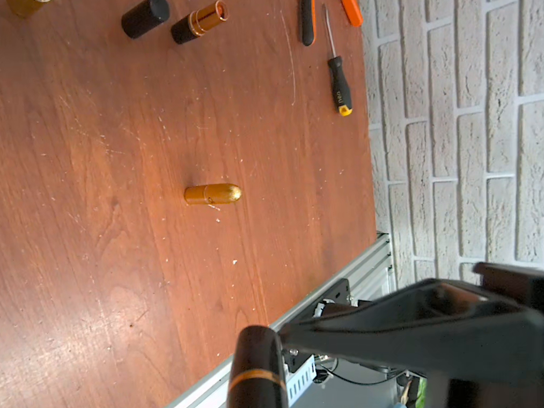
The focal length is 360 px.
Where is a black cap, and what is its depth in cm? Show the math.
Position in the image: (141, 20)
Edge pixels: (124, 31), (167, 2)
Span in pixels = √((167 − 124)² + (31 − 2)²) = 52 px
Physical span ≈ 4.8 cm
Distance = focal length × physical span / span in pixels = 360 × 4.8 / 52 = 33.2 cm
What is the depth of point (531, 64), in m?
0.57
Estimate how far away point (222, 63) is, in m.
0.42
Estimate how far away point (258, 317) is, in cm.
48.7
